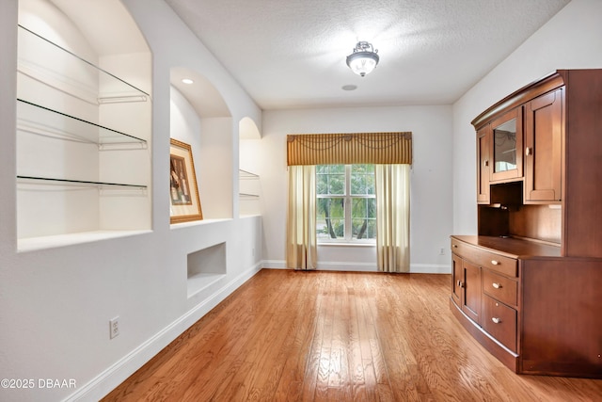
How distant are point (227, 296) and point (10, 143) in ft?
9.11

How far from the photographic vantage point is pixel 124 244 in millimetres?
1985

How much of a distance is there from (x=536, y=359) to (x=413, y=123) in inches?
148

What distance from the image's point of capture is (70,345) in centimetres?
158

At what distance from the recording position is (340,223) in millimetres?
5238

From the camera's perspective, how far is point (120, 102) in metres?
2.29

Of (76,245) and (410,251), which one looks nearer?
(76,245)

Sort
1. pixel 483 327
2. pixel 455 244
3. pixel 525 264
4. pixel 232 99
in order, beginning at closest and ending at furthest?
1. pixel 525 264
2. pixel 483 327
3. pixel 455 244
4. pixel 232 99

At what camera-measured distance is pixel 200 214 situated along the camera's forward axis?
368 centimetres

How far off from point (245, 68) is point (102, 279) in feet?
9.16

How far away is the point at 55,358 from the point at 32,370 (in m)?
0.11

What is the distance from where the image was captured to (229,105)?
3.70 metres

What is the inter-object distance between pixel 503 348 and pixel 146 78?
334 centimetres

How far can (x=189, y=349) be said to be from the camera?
2.38 m

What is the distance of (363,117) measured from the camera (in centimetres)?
503

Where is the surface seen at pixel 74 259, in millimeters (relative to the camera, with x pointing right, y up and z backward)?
(-1228, -317, -1624)

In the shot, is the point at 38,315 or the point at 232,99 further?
the point at 232,99

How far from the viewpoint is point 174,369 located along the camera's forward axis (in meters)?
2.09

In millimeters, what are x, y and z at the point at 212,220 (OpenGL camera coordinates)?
(-1039, -231, -3496)

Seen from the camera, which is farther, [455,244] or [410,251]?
[410,251]

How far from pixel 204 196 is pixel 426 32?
10.0 ft

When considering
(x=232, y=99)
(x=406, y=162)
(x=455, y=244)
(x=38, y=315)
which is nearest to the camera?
(x=38, y=315)

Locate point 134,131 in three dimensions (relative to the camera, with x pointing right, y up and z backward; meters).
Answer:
(-1.28, 0.54, -2.31)
